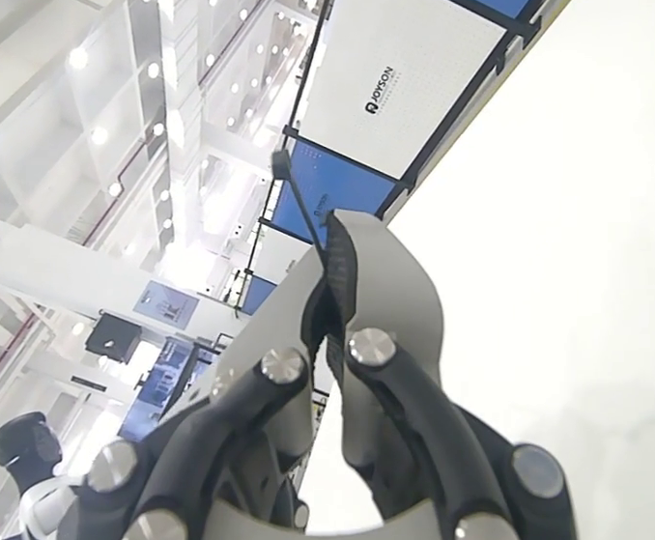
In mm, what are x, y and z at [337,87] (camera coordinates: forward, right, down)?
(2689, 88, -1157)

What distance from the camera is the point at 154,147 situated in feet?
23.229

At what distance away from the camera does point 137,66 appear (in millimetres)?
6443

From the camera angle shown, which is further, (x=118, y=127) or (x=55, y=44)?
(x=118, y=127)

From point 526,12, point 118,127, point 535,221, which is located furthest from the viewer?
point 118,127

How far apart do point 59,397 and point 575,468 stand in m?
7.836

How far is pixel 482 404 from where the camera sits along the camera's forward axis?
27.2 centimetres

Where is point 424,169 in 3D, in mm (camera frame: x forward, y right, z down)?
(2963, 693, -703)

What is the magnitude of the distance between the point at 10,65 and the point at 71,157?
5.143 feet

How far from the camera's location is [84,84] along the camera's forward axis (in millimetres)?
5784

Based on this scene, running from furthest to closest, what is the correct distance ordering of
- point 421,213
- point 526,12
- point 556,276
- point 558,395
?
point 526,12, point 421,213, point 556,276, point 558,395

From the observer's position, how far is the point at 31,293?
16.452 ft

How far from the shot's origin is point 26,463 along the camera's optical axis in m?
1.567

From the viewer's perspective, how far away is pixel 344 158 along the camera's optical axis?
10.399 feet

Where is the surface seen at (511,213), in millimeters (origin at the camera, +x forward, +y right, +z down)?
(330, 144, -45)

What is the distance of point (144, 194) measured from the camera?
278.71 inches

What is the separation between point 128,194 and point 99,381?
2.844 m

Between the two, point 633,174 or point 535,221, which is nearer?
point 633,174

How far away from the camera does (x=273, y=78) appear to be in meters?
7.227

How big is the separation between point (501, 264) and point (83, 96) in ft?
22.632

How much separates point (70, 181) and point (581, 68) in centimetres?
715.9

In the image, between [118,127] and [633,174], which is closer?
[633,174]

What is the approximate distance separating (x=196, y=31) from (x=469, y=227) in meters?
7.598
